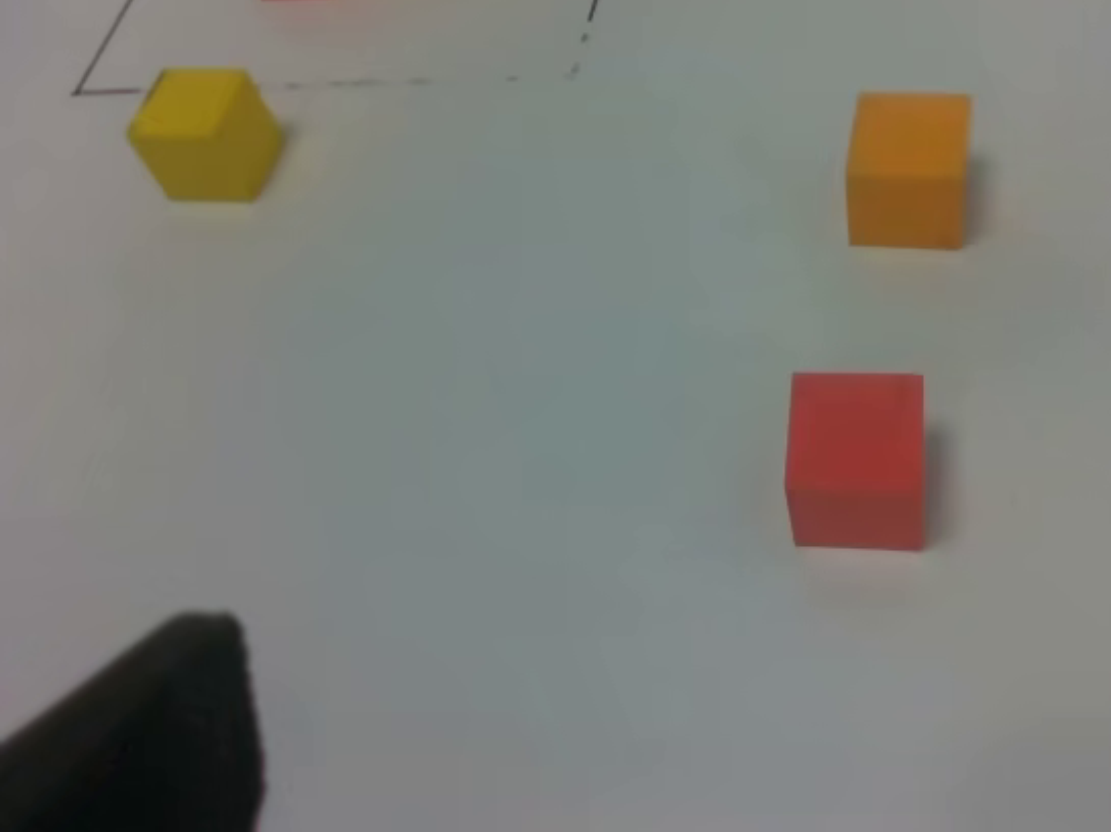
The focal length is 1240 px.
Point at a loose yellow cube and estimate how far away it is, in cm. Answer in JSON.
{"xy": [204, 133], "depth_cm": 49.9}
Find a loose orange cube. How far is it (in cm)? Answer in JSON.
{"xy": [910, 168], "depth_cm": 42.9}
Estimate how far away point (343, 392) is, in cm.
45.8
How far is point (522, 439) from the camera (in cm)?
43.3
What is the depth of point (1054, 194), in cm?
46.5
